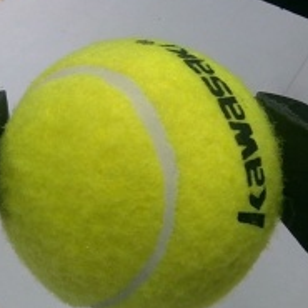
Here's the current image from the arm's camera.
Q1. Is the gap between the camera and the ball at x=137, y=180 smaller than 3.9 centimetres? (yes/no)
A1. no

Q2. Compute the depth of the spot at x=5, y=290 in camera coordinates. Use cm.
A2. 20 centimetres

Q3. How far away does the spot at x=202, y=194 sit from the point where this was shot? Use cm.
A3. 8 centimetres

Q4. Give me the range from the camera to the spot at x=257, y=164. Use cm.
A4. 8 centimetres

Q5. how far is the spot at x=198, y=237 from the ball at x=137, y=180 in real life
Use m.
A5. 0.02 metres

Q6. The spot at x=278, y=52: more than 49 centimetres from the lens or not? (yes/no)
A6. no

